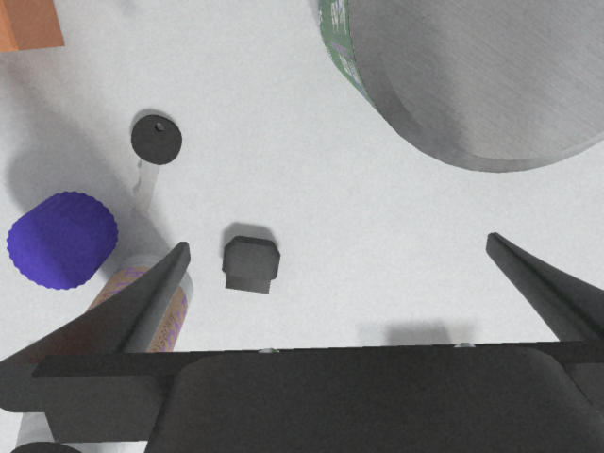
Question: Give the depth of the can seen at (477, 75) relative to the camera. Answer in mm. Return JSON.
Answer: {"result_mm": 81}

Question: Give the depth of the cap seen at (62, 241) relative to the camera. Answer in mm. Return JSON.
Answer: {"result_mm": 200}

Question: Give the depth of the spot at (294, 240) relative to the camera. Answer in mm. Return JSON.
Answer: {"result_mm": 231}

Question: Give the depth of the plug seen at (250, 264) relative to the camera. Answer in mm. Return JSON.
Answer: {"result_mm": 225}

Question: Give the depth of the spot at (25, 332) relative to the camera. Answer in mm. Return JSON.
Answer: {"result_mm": 253}

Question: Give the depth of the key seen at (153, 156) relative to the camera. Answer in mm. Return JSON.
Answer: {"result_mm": 208}

